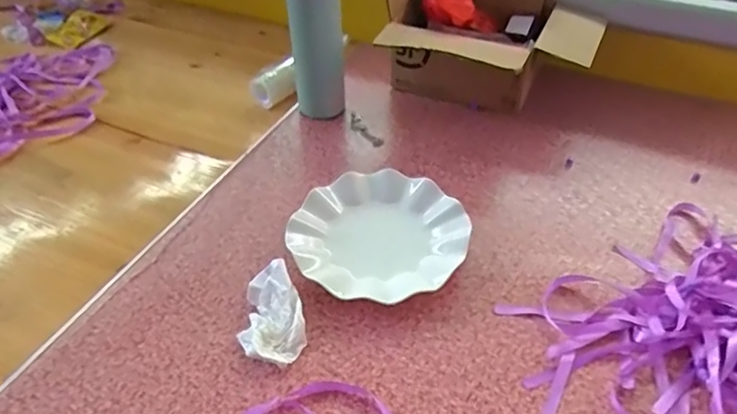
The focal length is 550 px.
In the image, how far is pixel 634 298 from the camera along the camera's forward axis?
52.5cm

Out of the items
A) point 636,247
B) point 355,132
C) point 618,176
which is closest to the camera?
point 636,247

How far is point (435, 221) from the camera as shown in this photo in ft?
1.961

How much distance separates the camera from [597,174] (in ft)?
2.168

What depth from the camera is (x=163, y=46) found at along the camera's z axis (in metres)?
0.890

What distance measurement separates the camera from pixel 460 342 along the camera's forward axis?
1.650ft

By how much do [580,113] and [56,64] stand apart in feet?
2.678

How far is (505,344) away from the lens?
1.644ft

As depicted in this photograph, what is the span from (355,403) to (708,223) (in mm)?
430

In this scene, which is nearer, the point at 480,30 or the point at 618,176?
the point at 618,176

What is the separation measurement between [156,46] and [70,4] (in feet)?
0.914

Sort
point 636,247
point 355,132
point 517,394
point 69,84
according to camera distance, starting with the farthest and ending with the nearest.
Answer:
point 69,84
point 355,132
point 636,247
point 517,394

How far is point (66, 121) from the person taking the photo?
2.649 feet

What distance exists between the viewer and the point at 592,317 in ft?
1.679

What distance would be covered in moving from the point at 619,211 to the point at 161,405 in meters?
0.509

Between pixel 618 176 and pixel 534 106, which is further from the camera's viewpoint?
pixel 534 106

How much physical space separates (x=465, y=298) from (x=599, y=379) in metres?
0.137

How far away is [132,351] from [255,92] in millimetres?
421

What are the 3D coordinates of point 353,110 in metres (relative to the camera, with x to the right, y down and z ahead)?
(-0.020, -0.135, 0.769)

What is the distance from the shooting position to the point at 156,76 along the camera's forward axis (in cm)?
88.1

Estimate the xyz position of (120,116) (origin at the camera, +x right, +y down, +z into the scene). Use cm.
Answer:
(-38.2, -13.9, 84.9)

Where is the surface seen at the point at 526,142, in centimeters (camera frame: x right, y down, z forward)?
(20.5, -8.3, 70.9)

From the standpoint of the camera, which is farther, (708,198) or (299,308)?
(708,198)
